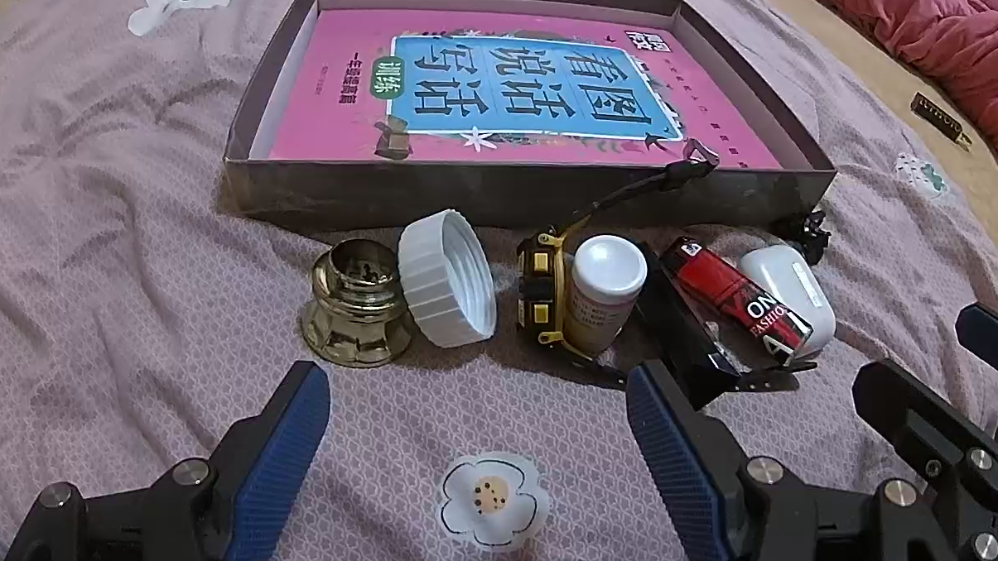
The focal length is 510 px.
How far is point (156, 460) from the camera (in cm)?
14.0
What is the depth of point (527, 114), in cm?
27.6
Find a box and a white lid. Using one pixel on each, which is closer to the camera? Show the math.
Box: at (397, 98), depth ≈ 27.7 cm
White lid: at (443, 262), depth ≈ 16.8 cm
Depths: 16.8 < 27.7
Closer: white lid
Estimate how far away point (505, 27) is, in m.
0.35
